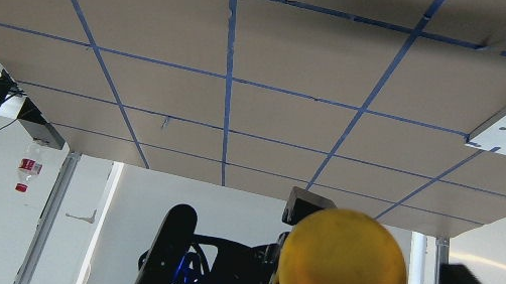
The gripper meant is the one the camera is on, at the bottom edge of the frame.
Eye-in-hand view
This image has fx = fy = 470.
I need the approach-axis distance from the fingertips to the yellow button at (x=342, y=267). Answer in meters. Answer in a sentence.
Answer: The yellow button at (x=342, y=267) lies ahead of the gripper tips, along the gripper axis, by 0.07 meters.
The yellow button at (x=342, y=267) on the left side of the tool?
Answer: no
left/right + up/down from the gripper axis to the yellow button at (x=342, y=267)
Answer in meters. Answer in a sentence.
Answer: To line the gripper up with the yellow button at (x=342, y=267) in its own frame, it should move 0.02 meters right and 0.03 meters down.
